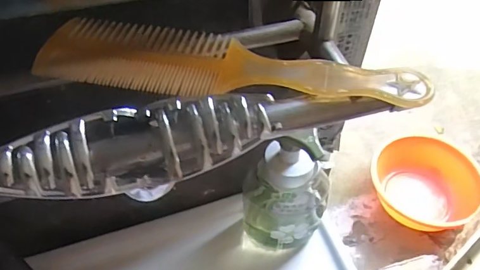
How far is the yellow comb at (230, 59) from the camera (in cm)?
23.3
